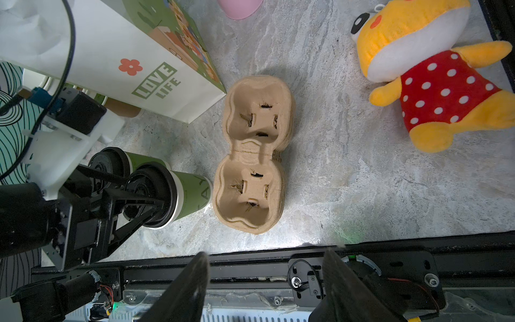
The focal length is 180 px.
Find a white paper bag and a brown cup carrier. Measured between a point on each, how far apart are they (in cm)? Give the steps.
White paper bag: pixel (111, 55), depth ≈ 21.8 cm
Brown cup carrier: pixel (252, 156), depth ≈ 26.2 cm
Difference in the image plane ≈ 20.2 cm
Depth difference = 26.2 - 21.8 = 4.4 cm
Distance = √(difference in the image plane² + depth difference²) = √(20.2² + 4.4²) = 20.7 cm
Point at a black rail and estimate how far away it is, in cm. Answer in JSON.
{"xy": [390, 256], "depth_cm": 25.9}
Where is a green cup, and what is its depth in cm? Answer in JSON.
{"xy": [192, 192], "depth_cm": 30.2}
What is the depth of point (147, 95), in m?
0.288
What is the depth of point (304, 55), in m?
0.329
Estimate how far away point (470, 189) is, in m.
0.239
